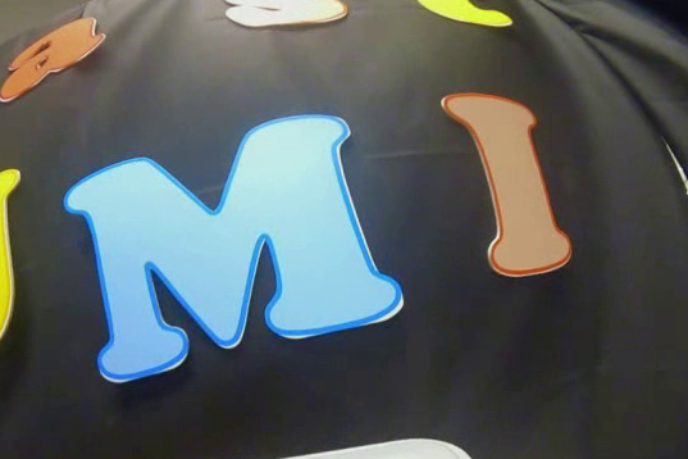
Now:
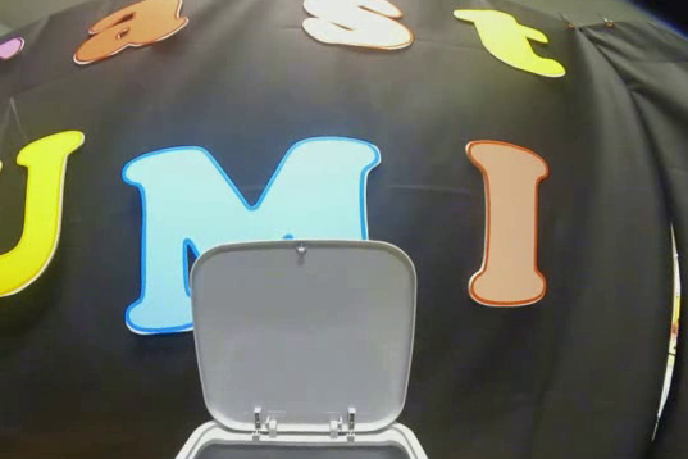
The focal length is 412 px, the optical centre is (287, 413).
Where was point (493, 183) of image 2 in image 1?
[483, 138]
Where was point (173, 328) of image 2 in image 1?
[154, 369]
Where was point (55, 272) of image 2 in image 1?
[19, 327]
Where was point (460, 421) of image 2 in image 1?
[507, 416]
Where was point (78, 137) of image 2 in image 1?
[14, 176]
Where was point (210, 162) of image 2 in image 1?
[158, 171]
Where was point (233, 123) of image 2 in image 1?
[176, 126]
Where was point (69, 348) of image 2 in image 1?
[52, 407]
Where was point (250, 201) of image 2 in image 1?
[211, 205]
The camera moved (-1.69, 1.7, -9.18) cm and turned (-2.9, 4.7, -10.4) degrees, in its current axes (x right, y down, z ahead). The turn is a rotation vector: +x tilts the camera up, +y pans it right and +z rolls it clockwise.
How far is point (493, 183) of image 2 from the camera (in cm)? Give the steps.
Same point in image 1: (483, 138)
Lens distortion: too large to triangulate
Depth ≈ 45.1 cm
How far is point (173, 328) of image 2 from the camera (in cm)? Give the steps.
Same point in image 1: (154, 369)
Lens distortion: too large to triangulate
Depth ≈ 52.4 cm
